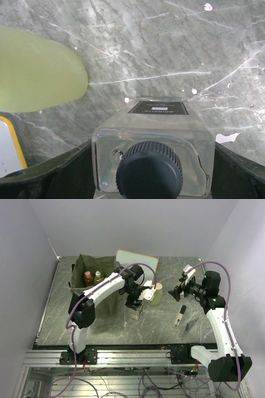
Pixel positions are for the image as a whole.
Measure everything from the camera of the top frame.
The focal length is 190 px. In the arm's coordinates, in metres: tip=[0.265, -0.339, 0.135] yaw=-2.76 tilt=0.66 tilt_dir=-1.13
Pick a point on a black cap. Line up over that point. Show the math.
Black cap: pixel (151, 168)
Going straight down, the gripper lands at: (156, 142)
Offset right in the image ≈ 0.001 m
Offset up in the image ≈ 0.006 m, ignoring height (the point only appears below the landing spot because of the viewpoint)
Image right, in the arm's axes = (cos(yaw), sin(yaw)) = (cos(-2.76), sin(-2.76)) = (-0.928, -0.372)
Image up, in the arm's axes = (-sin(yaw), cos(yaw)) = (0.372, -0.928)
Move = offset right * image right + offset up * image up = 0.001 * (-0.928, -0.372) + 0.006 * (0.372, -0.928) = (0.001, -0.006) m
New position = tip + move = (0.265, -0.339) + (0.001, -0.006) = (0.266, -0.345) m
Length of the move = sqrt(0.001^2 + (-0.006)^2) = 0.006 m
Lined up to begin with (within 0.02 m)? 0.006 < 0.02, so yes
